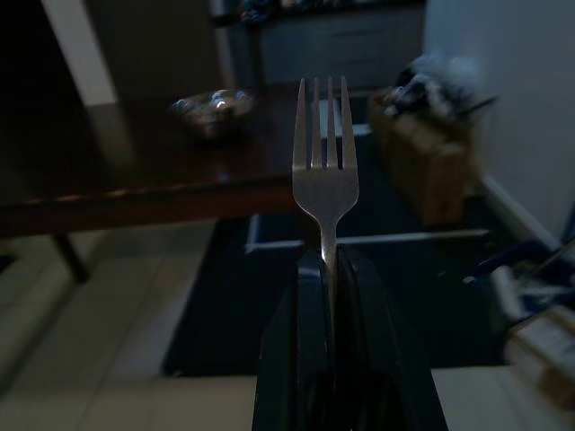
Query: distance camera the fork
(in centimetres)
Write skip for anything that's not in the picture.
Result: Around 12.6 centimetres.
